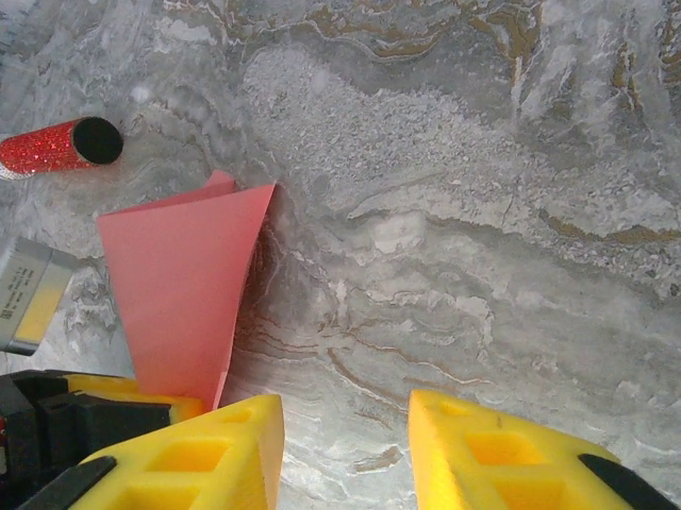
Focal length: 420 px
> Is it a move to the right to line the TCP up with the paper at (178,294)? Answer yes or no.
no
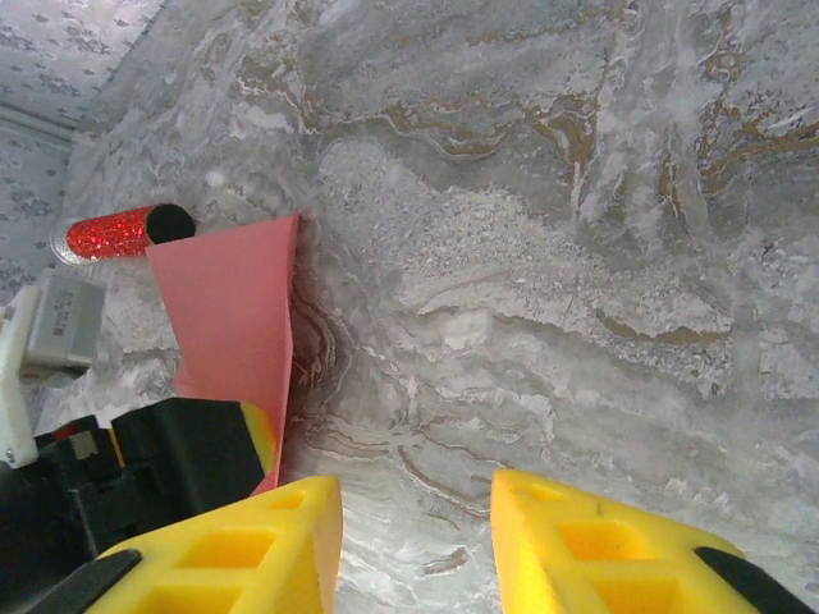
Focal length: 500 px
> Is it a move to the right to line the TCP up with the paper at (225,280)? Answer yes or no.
no
